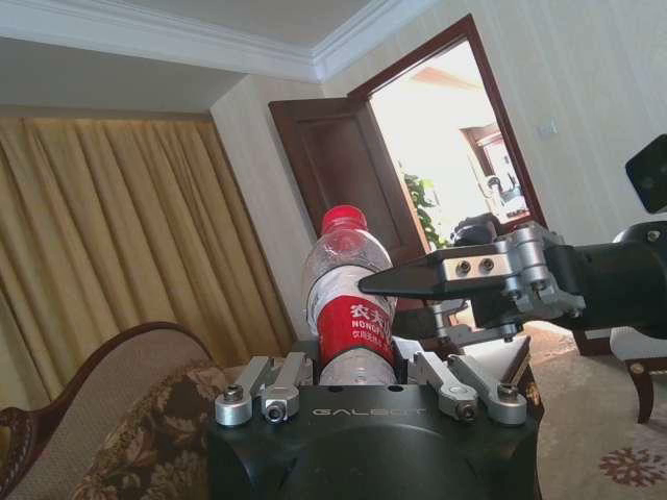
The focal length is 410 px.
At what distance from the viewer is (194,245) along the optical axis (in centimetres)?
280.8

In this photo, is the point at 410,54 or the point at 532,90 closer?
the point at 532,90

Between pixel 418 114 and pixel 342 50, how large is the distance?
70.3 cm

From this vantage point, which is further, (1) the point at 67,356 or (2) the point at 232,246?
(2) the point at 232,246

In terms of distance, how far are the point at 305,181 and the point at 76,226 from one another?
1.335m

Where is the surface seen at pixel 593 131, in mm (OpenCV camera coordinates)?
(1316, -629, 2078)

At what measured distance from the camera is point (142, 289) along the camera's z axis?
2509 mm

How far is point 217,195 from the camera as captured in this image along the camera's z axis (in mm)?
3090

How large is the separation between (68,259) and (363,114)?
2.100m

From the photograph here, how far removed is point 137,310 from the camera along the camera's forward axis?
8.056ft

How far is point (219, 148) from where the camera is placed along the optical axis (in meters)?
3.210

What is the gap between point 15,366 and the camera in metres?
1.889

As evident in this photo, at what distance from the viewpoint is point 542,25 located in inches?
82.93

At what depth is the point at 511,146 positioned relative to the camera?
7.654ft

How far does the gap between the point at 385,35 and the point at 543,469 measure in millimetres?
2569

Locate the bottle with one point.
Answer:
(348, 305)

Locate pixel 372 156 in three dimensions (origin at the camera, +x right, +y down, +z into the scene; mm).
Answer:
(263, -696, 2912)

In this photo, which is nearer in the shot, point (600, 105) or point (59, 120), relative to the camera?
point (600, 105)
